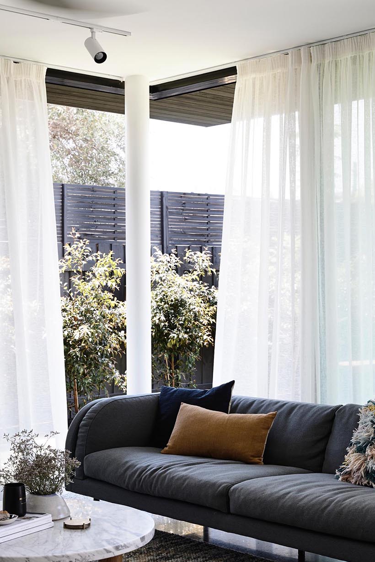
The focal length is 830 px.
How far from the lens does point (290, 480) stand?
150 inches

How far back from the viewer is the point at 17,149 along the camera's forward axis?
546cm

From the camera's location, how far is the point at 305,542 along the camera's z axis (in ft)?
11.4

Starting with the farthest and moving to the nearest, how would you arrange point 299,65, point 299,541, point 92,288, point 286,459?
point 92,288
point 299,65
point 286,459
point 299,541

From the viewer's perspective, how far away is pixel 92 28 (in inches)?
186

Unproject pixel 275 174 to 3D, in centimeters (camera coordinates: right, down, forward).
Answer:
(57, -69, 539)

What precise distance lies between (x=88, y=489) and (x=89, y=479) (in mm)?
55

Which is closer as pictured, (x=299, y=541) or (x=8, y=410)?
(x=299, y=541)

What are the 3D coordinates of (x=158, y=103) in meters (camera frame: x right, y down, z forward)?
(-0.24, -1.42, 6.63)

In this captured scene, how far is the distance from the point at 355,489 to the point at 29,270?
2749mm

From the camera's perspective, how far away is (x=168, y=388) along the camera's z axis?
4951mm

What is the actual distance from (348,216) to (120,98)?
7.47 feet

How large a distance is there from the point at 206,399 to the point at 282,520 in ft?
4.10

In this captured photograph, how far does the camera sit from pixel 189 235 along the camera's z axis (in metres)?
7.50

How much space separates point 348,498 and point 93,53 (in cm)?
268

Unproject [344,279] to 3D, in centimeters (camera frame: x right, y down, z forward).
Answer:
(95, -1, 503)

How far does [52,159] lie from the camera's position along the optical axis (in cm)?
932

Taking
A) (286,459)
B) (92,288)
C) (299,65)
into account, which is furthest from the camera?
(92,288)

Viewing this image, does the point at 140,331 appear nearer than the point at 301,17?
No

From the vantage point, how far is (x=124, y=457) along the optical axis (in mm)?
4413

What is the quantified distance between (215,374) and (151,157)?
8.01 feet

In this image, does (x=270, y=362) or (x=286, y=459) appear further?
(x=270, y=362)

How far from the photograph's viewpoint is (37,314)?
5485 millimetres
